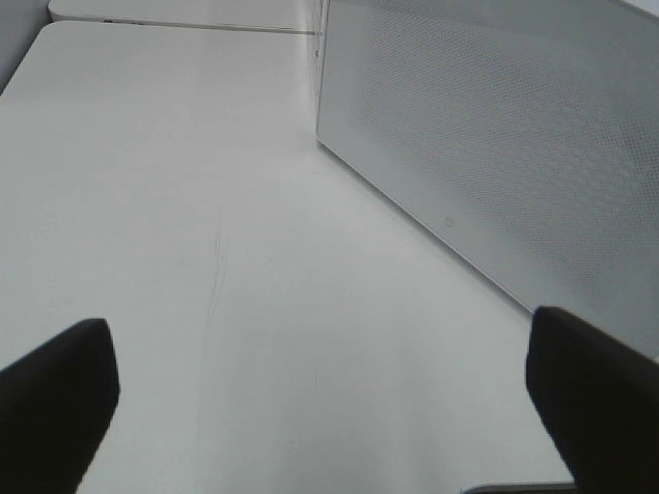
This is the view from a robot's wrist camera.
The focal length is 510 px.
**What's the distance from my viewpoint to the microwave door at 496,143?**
36.8 centimetres.

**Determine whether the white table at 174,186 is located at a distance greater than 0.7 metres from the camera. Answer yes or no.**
No.

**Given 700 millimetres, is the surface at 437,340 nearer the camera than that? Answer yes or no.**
Yes.

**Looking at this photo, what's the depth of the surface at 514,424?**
37.0 centimetres.

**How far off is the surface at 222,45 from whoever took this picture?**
66.4 centimetres.

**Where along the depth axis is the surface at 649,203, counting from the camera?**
30.3 centimetres.

